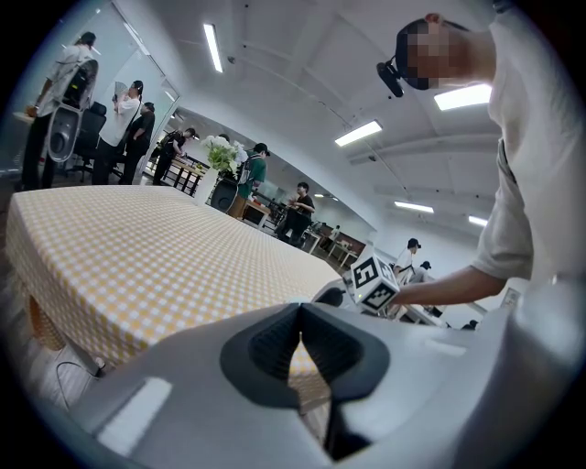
[request] Determine whether the spot at (390, 227) or the spot at (347, 314) is closer to the camera.
[reply] The spot at (347, 314).
[request] How far into the scene is the spot at (259, 299), counting from the camera?
[reply] 0.28m.
[request] Check whether the distance from the camera to the spot at (277, 347) is below 0.041m. Reply YES or NO.
[reply] NO.
